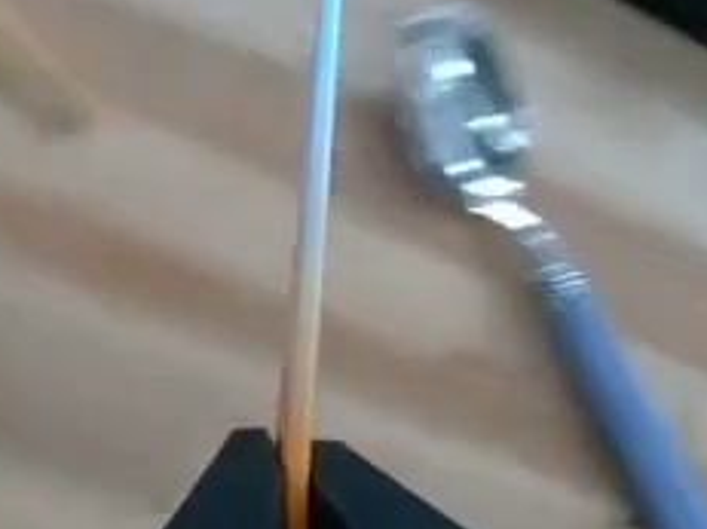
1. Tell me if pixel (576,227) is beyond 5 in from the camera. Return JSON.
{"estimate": true}
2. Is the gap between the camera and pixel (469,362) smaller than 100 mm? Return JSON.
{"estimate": false}
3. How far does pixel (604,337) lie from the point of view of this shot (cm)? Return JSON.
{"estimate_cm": 27.2}
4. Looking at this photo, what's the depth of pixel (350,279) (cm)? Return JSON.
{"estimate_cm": 25.1}
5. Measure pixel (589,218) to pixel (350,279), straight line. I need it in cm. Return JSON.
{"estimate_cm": 7.6}
